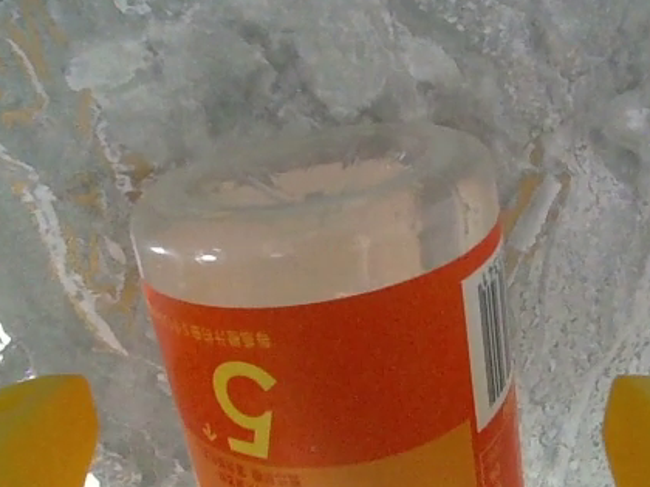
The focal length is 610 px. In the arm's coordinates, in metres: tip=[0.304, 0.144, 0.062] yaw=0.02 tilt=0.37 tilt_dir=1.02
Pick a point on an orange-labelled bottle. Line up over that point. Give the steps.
Orange-labelled bottle: at (333, 337)
Where the gripper would land: (348, 410)
Offset right in the image ≈ -0.006 m
Offset up in the image ≈ 0.019 m
Image right, in the arm's axes = (cos(yaw), sin(yaw)) = (cos(0.02), sin(0.02)) = (1.000, 0.020)
Image up, in the arm's axes = (-sin(yaw), cos(yaw)) = (-0.020, 1.000)
Move = offset right × image right + offset up × image up = -0.006 × (1.000, 0.020) + 0.019 × (-0.020, 1.000) = (-0.006, 0.019) m
Goal = tip + move = (0.304, 0.144) + (-0.006, 0.019) = (0.298, 0.163) m
Length of the move = √((-0.006)² + 0.019²) = 0.01992 m
Lined up before moving (within 0.02 m)? 0.01992 < 0.02, so yes
